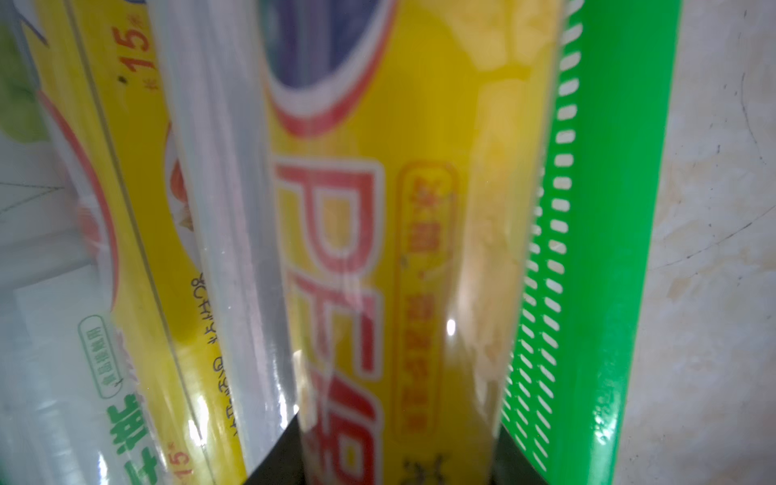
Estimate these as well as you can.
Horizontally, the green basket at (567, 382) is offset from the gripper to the right.
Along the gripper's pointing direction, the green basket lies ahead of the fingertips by 0.3 inches.
